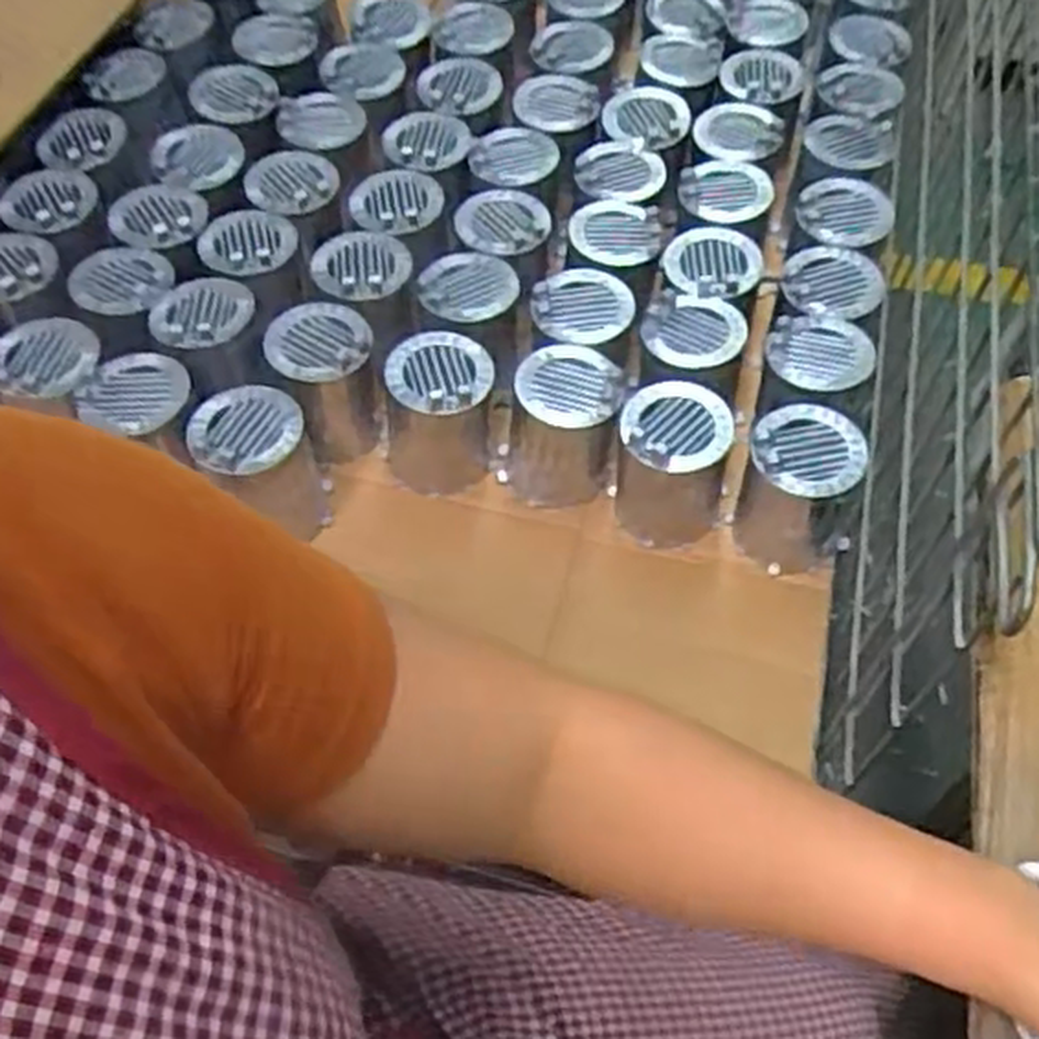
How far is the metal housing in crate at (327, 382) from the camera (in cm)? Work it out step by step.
Edges: (293, 307), (373, 447)
True size ~ 14.0 cm
Size in the image = sqrt((373 - 293)**2 + (447 - 307)**2) = 161 px
Focal length ~ 1050 px
Depth = focal length * true size / size in the image = 1050 * 14.0 / 161 = 91.3 cm
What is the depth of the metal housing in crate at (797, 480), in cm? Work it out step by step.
Edges: (800, 403), (800, 573)
True size ~ 13.8 cm
Size in the image = 573 - 403 = 170 px
Depth = focal length * true size / size in the image = 1050 * 13.8 / 170 = 85.2 cm
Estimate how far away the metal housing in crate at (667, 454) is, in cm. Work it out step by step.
Edges: (672, 380), (672, 548)
True size ~ 14.0 cm
Size in the image = 548 - 380 = 168 px
Depth = focal length * true size / size in the image = 1050 * 14.0 / 168 = 87.5 cm
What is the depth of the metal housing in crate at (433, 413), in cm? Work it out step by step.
Edges: (439, 331), (439, 494)
True size ~ 13.8 cm
Size in the image = 494 - 331 = 163 px
Depth = focal length * true size / size in the image = 1050 * 13.8 / 163 = 88.9 cm
